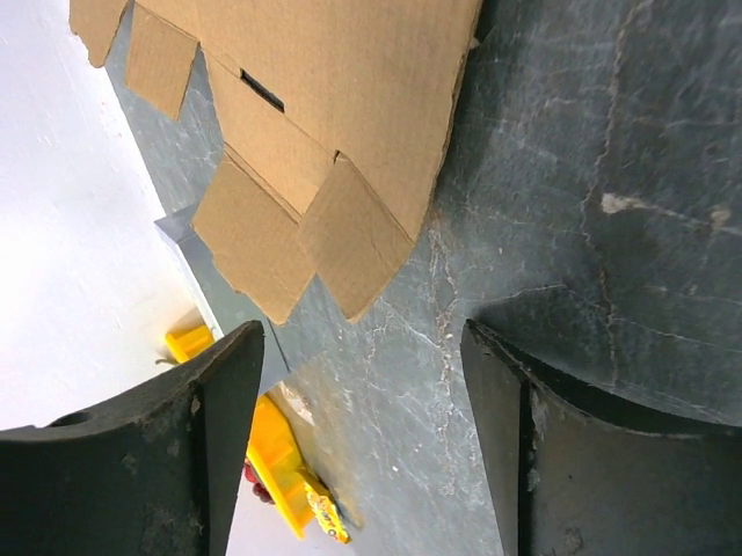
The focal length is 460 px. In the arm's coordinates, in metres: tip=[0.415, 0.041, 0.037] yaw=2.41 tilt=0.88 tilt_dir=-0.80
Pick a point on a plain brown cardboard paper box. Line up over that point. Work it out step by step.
Plain brown cardboard paper box: pixel (336, 92)
Going straight down, the gripper lands at: (423, 291)
Error right in the picture: about -0.041 m
Error up in the picture: about 0.060 m
Picture right, in the arm's axes = (cos(yaw), sin(yaw)) = (cos(2.41), sin(2.41)) = (-0.744, 0.668)
Picture up, in the arm's axes = (-sin(yaw), cos(yaw)) = (-0.668, -0.744)
Move = error right * picture right + error up * picture up = -0.041 * (-0.744, 0.668) + 0.060 * (-0.668, -0.744) = (-0.010, -0.072) m
New position = tip + move = (0.415, 0.041) + (-0.010, -0.072) = (0.405, -0.031) m
Length of the move = sqrt((-0.010)^2 + (-0.072)^2) = 0.073 m
Lined up before the move (within 0.02 m)? 0.073 >= 0.02, so no
